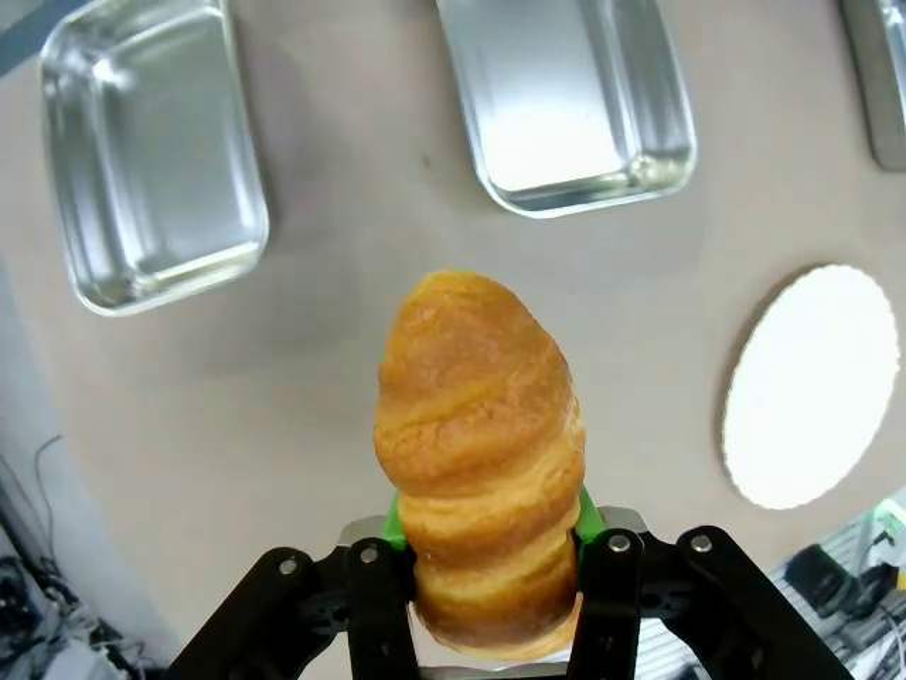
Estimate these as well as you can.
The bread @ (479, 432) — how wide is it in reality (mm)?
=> 44 mm, roughly.
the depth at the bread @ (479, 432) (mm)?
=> Looks like 97 mm.
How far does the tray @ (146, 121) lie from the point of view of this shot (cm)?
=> Around 26.2 cm.
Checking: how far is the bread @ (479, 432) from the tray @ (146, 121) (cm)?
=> approx 30.3 cm
